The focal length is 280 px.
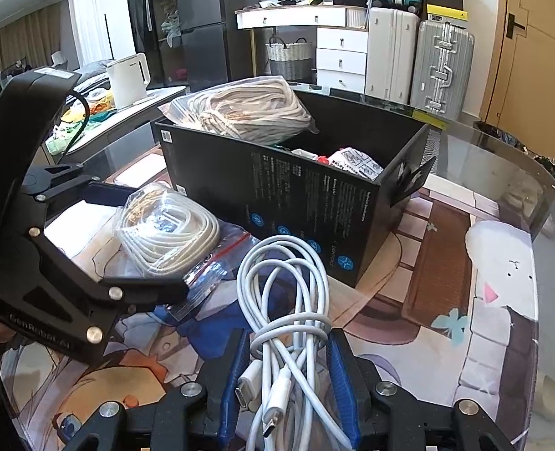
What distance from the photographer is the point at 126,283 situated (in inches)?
4.92

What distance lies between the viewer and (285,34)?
196.7 centimetres

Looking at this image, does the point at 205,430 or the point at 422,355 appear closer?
the point at 205,430

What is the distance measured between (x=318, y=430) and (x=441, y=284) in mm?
122

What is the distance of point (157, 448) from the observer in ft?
0.151

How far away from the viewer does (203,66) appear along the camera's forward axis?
210.8cm

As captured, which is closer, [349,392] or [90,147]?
[349,392]

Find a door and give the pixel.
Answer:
(547, 44)

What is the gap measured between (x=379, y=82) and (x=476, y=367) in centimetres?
187.1

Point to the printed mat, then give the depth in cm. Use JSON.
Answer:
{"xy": [433, 271], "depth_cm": 16.8}

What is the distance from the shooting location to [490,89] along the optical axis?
1.474 m

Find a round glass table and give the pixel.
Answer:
(547, 190)

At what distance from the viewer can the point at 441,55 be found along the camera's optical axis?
1.217 meters

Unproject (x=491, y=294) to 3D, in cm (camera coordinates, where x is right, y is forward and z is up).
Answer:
(15.0, 15.0, -4.2)

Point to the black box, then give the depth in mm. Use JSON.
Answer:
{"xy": [297, 190], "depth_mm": 145}

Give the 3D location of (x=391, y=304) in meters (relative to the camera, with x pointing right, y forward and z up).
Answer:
(0.068, 0.151, -0.045)

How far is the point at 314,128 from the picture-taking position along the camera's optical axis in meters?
0.243

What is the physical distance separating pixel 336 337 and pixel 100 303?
107 mm

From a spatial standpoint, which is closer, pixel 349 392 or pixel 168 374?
pixel 349 392

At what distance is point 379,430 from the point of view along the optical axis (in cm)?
5.7

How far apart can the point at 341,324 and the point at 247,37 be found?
2438 mm
